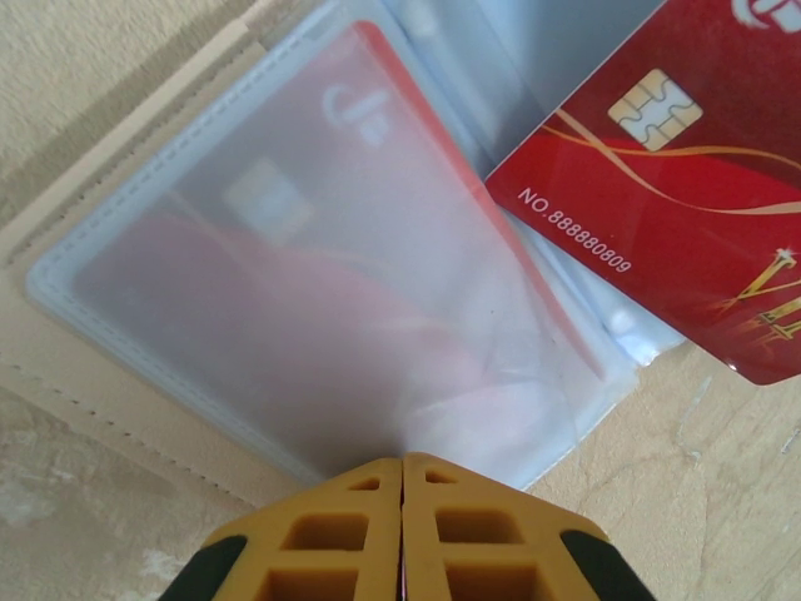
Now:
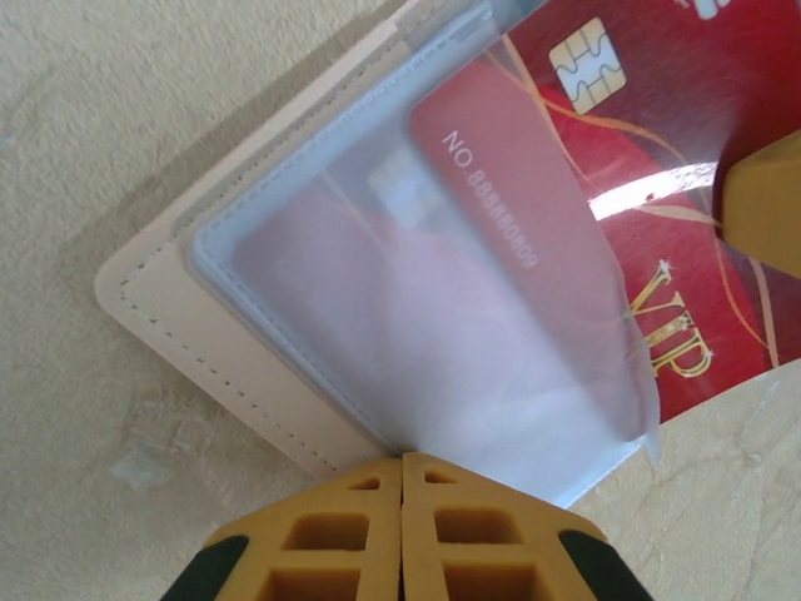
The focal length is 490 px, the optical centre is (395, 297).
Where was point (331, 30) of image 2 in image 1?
[180, 35]
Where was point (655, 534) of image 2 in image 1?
hidden
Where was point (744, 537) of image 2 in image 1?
[690, 536]
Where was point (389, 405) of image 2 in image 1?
[281, 422]
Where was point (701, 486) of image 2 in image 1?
[640, 487]
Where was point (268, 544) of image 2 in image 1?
on the gripper
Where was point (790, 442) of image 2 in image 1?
[729, 437]
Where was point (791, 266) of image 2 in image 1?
moved
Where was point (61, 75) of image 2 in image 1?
out of view
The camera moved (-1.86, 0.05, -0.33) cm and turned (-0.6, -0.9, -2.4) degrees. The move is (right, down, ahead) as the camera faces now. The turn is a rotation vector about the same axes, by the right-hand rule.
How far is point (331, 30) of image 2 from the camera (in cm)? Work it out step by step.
In image 1: (180, 35)
Lens distortion: small
Without the rotation = (180, 35) rotated by (0.6, 0.9, 2.4) degrees = (199, 21)
Disparity in x = 199 - 331 = -132 px
Pixels from centre = 199 - 395 = -196 px
Depth = (focal length × move right - pixels from centre × move ahead) / disparity = (490 × (-1.86) - (-196) × (-0.33)) / (-132) = (-911.4 - 64.68) / (-132) = -976.08 / (-132) = 7.4 cm
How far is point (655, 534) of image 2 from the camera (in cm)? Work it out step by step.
In image 1: hidden, so can't triangulate
Depth ≈ 13.4 cm
